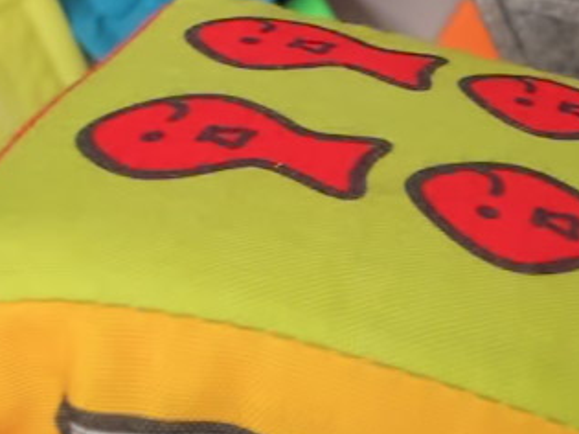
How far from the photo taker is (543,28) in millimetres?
251

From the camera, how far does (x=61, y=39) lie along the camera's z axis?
26.2 cm

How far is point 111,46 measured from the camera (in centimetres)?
26.5

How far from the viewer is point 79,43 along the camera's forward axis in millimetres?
266

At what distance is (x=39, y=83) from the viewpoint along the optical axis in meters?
0.266

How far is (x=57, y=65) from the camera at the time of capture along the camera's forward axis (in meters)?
0.267

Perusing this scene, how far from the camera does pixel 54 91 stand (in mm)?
271

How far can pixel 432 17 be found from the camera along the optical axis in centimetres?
29.8
